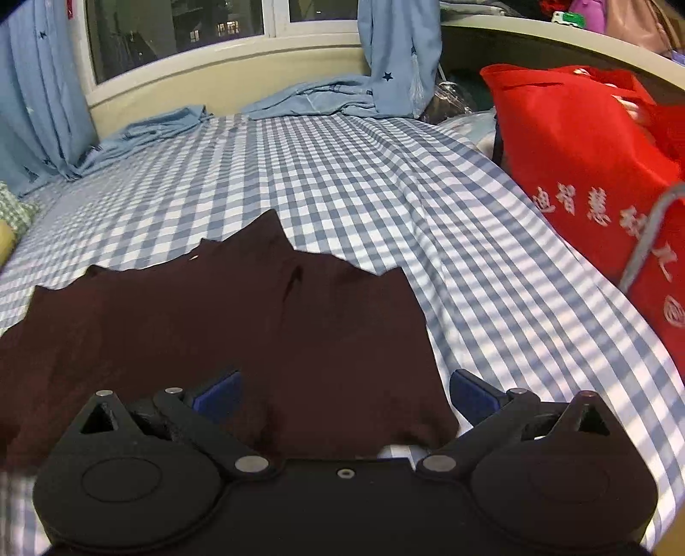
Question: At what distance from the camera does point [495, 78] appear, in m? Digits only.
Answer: 0.394

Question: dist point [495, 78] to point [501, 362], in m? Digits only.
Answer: 0.446

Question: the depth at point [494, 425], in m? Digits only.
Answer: 0.069

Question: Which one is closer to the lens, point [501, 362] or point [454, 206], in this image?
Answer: point [501, 362]

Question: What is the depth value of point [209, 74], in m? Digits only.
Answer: 0.876

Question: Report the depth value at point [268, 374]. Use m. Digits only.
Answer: 0.262

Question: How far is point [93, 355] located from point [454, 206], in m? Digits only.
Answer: 0.542

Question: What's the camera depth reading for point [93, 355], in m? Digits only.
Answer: 0.265

